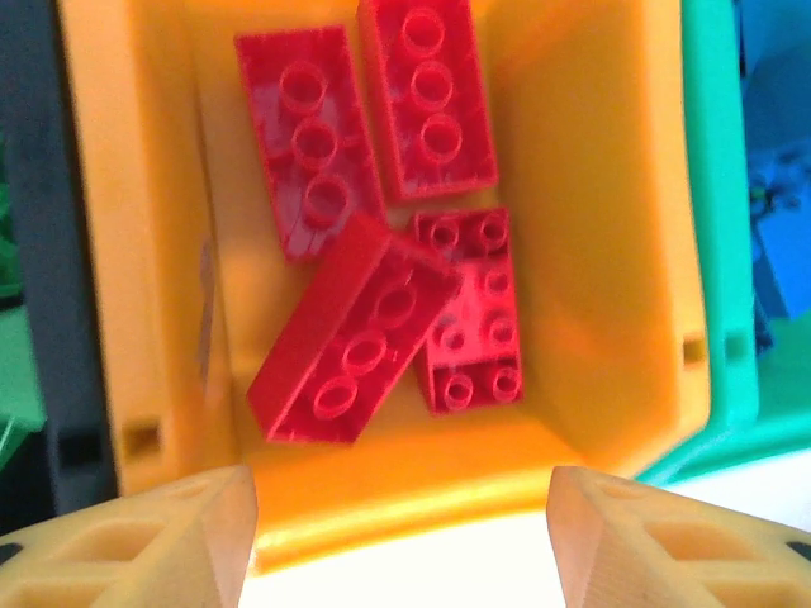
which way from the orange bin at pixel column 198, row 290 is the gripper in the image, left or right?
Right

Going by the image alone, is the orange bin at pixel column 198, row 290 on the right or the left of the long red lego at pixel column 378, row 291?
Left

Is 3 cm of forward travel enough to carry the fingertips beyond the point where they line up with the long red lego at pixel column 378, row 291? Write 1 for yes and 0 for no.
0

